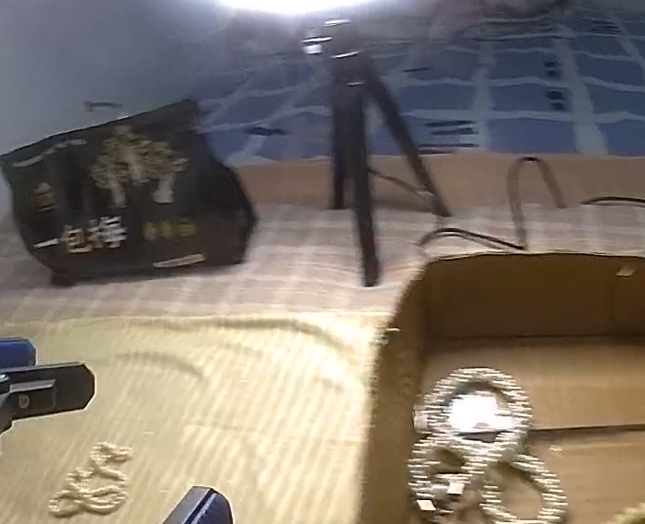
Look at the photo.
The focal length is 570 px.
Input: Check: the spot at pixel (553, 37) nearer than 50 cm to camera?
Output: No.
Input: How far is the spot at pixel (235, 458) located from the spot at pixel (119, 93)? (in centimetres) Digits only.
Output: 81.0
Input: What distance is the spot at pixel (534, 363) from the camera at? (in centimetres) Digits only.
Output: 32.6
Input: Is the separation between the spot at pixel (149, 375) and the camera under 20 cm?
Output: No.
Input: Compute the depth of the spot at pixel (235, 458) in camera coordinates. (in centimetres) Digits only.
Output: 32.7
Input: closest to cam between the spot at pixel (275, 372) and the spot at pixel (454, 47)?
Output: spot at pixel (275, 372)
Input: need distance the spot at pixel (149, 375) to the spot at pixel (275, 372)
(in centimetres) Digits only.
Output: 10.3
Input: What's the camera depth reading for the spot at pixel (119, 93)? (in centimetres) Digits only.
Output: 94.4
